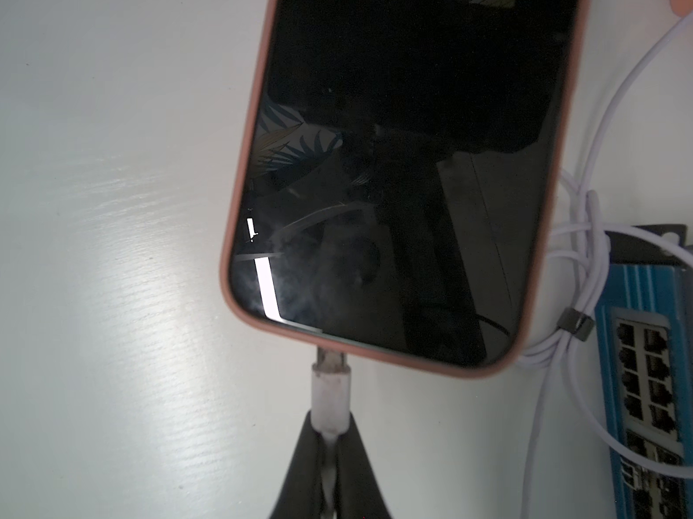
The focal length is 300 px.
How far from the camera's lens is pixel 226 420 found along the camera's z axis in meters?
0.158

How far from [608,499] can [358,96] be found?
0.286 metres

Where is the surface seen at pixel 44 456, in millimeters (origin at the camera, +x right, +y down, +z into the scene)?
(-154, 94, 142)

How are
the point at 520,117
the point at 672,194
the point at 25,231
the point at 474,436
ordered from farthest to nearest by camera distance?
the point at 672,194, the point at 474,436, the point at 25,231, the point at 520,117

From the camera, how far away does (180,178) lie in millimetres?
152

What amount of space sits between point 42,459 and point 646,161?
39.2 centimetres

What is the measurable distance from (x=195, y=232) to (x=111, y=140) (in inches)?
2.37

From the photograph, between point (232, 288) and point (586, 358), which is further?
point (586, 358)

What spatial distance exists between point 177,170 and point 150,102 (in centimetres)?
3.6

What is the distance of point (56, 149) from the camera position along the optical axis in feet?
0.460

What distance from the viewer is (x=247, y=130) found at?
2.99 inches

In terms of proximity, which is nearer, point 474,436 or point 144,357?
point 144,357

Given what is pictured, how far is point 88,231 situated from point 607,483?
34.7cm

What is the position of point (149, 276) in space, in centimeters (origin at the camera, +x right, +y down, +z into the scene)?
(-10.4, 0.8, 15.0)

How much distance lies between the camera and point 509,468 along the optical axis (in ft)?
0.636

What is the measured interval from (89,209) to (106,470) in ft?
0.418

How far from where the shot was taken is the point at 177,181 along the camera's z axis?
152 mm

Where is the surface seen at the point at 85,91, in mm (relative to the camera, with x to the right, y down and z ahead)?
(-134, -80, 142)

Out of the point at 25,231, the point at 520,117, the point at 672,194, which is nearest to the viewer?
the point at 520,117

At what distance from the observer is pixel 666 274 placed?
6.50 inches

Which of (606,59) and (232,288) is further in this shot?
(606,59)

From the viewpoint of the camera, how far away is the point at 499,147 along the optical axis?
72 mm

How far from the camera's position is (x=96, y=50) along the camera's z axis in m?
0.143
